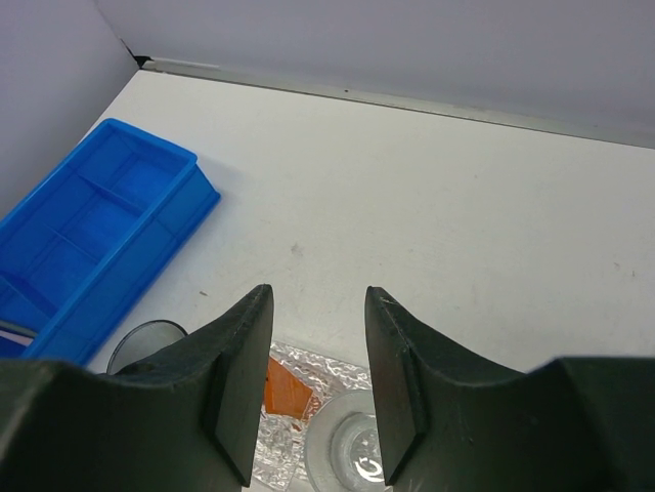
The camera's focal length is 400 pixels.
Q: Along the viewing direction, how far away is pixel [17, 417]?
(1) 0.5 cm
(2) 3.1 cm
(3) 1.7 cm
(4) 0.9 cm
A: (2)
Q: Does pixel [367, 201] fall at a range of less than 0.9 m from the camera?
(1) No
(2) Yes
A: (2)
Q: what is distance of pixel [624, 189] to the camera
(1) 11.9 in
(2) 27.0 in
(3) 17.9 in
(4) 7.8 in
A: (3)
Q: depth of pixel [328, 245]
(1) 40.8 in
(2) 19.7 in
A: (2)
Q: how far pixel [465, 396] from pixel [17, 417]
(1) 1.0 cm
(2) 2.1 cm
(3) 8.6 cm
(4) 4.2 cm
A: (4)
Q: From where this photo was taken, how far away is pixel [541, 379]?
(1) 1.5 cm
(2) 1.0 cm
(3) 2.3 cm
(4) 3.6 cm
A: (4)
